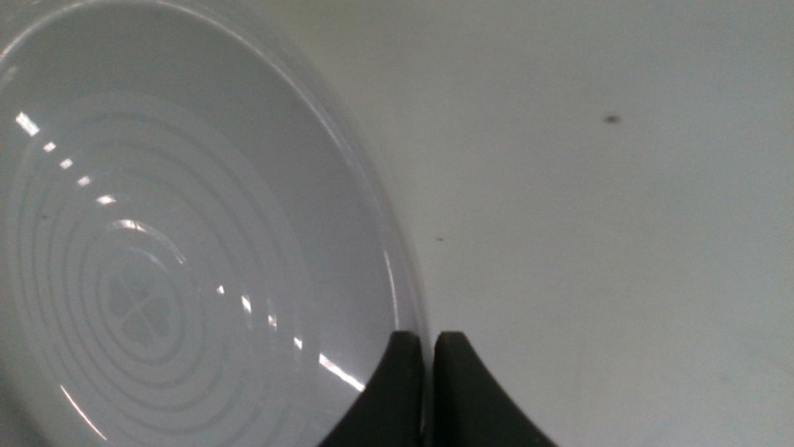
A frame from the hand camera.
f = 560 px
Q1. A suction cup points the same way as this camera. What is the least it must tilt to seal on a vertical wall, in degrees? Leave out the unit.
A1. 70

